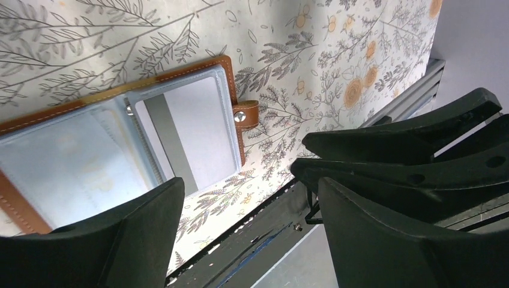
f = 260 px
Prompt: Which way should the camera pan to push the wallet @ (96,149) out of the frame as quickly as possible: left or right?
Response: right

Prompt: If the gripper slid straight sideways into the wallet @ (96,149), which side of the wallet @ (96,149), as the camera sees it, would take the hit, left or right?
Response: right

